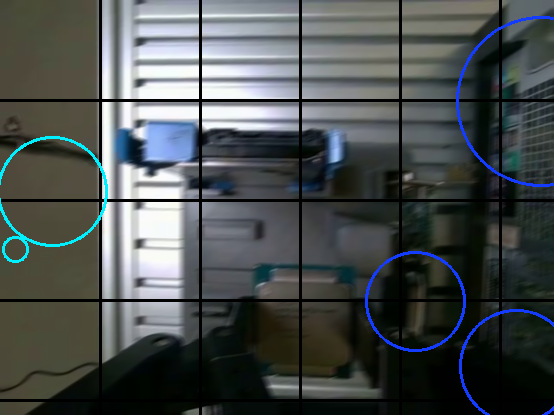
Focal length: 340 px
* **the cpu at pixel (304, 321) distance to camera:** 13.5 centimeters
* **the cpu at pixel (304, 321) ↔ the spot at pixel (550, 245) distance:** 19.3 centimeters
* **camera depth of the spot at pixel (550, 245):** 22.2 centimeters
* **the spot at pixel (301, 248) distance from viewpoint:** 31.9 centimeters
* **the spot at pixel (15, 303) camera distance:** 120.6 centimeters
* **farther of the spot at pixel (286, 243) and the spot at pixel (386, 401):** The spot at pixel (286, 243)
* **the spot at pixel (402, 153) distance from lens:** 31.5 centimeters
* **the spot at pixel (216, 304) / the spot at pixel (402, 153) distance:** 22.0 centimeters
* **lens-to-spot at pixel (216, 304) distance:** 30.8 centimeters
